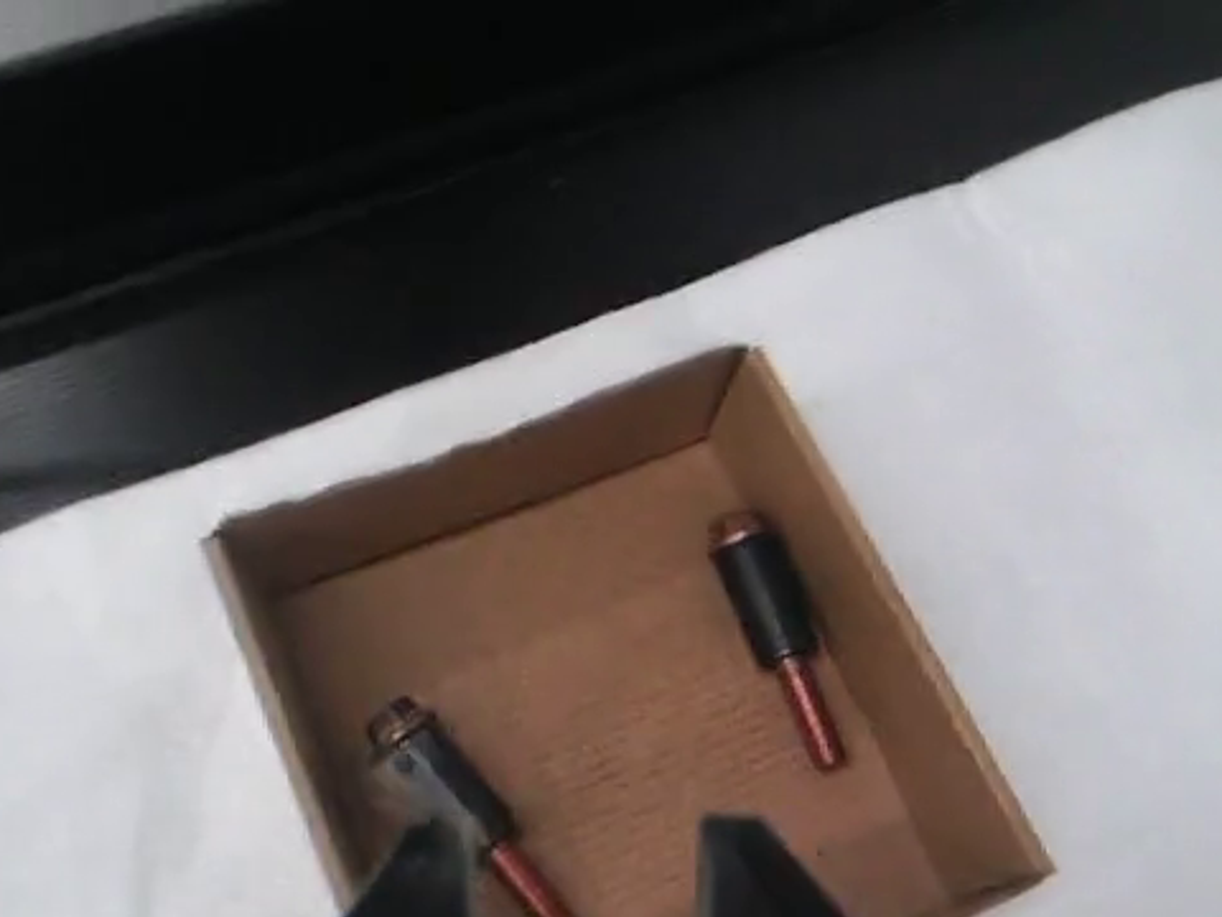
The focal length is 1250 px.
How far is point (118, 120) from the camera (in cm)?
37.6
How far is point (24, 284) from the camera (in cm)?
36.1
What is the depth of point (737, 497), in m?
0.35
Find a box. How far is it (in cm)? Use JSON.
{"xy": [518, 579], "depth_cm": 34.4}
